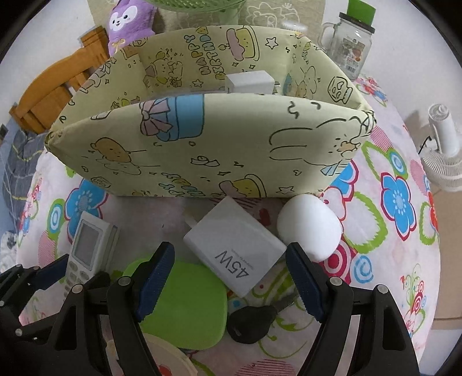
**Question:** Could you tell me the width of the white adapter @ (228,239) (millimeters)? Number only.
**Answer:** 55

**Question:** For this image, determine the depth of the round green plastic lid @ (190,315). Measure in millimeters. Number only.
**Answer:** 109

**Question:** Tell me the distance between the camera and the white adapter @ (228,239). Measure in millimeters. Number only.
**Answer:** 112

